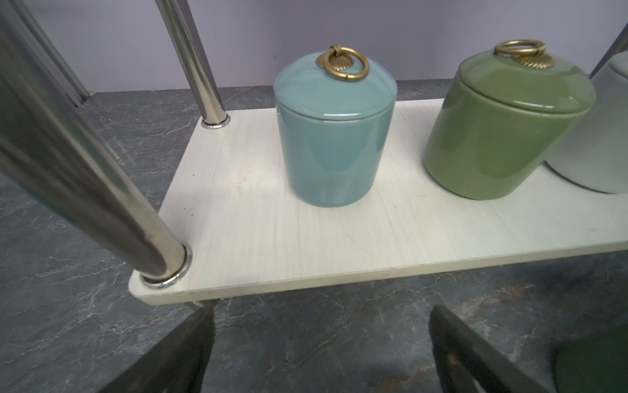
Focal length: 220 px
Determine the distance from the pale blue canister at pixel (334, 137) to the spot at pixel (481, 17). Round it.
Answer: 51 cm
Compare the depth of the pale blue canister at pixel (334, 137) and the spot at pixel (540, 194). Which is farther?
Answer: the spot at pixel (540, 194)
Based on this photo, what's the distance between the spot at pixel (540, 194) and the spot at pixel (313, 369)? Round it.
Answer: 22 cm
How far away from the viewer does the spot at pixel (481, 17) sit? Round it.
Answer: 42 cm
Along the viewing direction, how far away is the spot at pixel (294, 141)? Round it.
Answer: 13 cm
